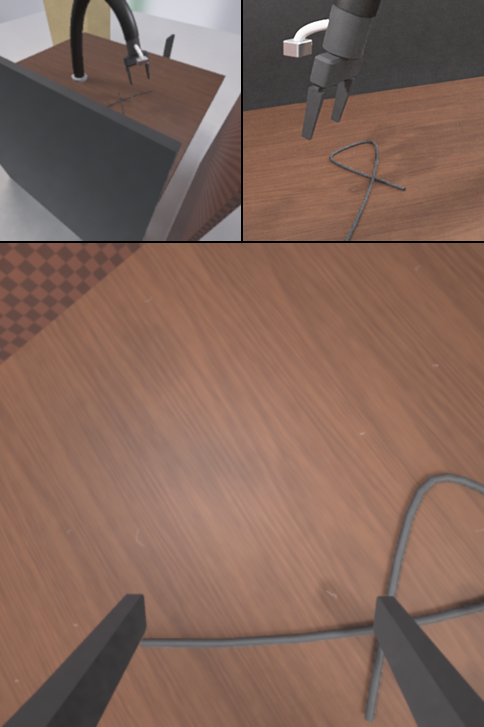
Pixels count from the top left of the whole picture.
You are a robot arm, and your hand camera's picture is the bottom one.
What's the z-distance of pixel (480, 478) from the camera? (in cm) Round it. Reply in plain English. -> The range from the camera to pixel (480, 478) is 22 centimetres.
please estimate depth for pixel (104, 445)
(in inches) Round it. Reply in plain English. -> Measured from the camera, pixel (104, 445) is 12 inches away.
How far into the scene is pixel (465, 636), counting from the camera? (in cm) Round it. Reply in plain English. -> The distance from the camera to pixel (465, 636) is 22 centimetres.
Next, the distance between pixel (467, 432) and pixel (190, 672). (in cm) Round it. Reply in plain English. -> Straight-line distance, pixel (467, 432) to pixel (190, 672): 30 centimetres.
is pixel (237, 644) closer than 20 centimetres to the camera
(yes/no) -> no
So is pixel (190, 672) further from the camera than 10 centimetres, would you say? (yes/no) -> yes
